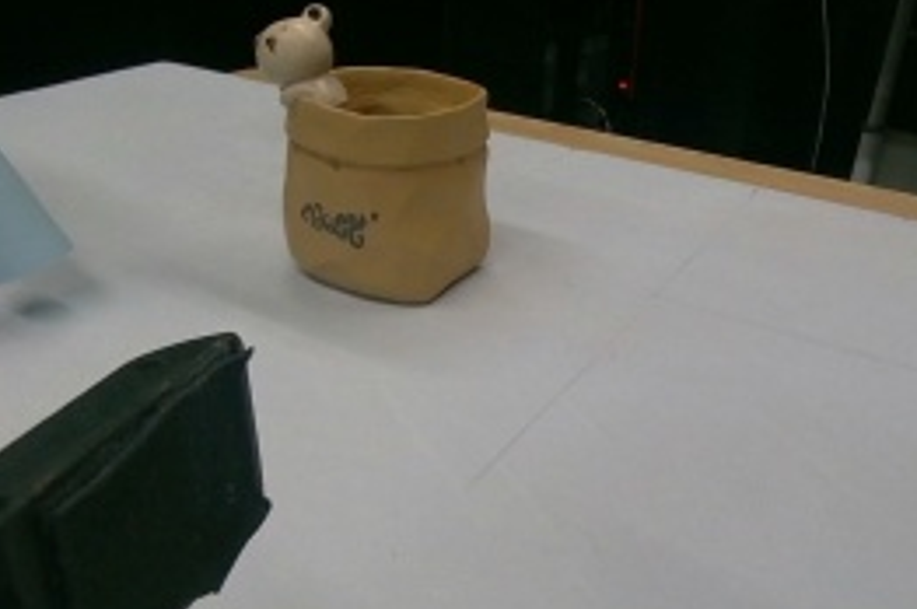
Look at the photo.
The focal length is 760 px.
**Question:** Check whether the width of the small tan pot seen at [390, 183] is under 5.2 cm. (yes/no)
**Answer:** No

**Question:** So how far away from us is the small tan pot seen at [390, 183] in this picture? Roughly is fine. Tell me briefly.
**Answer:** The small tan pot seen at [390, 183] has a depth from the camera of 28 cm.

